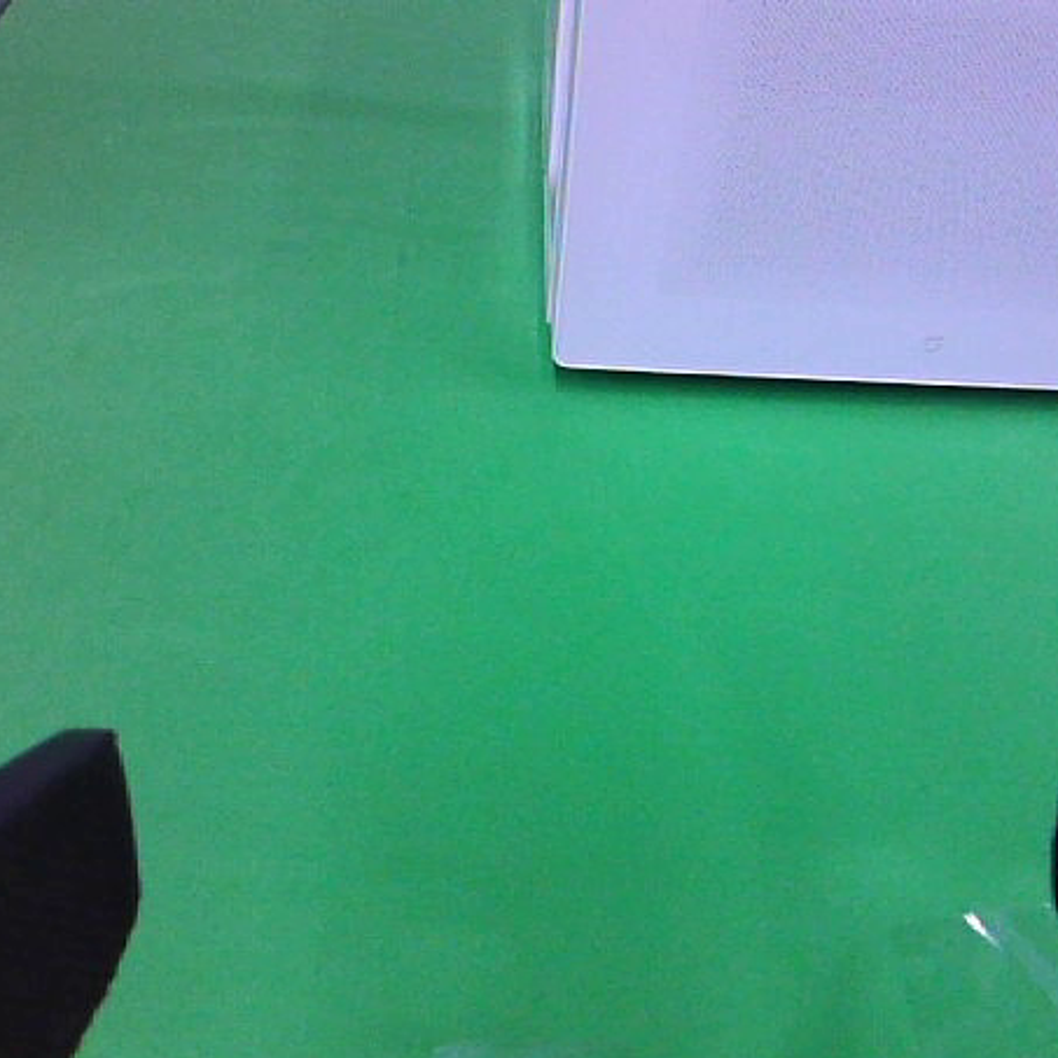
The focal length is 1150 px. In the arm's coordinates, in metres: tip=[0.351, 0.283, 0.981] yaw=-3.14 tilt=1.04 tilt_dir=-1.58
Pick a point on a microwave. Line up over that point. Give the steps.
Microwave: pixel (958, 185)
Where the gripper would land: below the image
Offset right in the image ≈ 0.146 m
Offset up in the image ≈ 0.329 m
Image right, in the arm's axes = (cos(yaw), sin(yaw)) = (cos(-3.14), sin(-3.14)) = (-1.000, -0.002)
Image up, in the arm's axes = (-sin(yaw), cos(yaw)) = (0.002, -1.000)
Move = offset right · image right + offset up · image up = 0.146 · (-1.000, -0.002) + 0.329 · (0.002, -1.000) = (-0.145, -0.329) m
New position = tip + move = (0.351, 0.283) + (-0.145, -0.329) = (0.206, -0.046) m
Distance to move = √((-0.145)² + (-0.329)²) = 0.360 m
Lined up to begin with (within 0.02 m)? 0.360 ≥ 0.02, so no
